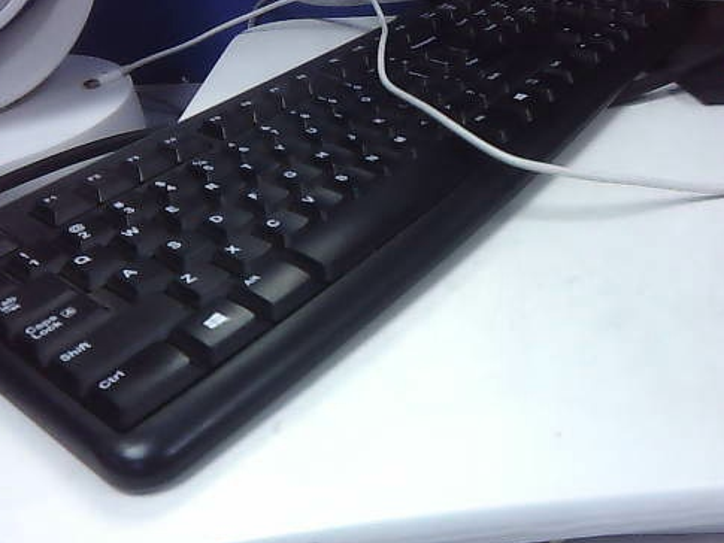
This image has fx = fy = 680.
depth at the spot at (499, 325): 22 cm.
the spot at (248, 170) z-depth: 27 cm.
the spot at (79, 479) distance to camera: 19 cm.
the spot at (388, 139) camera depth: 28 cm.
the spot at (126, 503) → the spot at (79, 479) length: 2 cm.
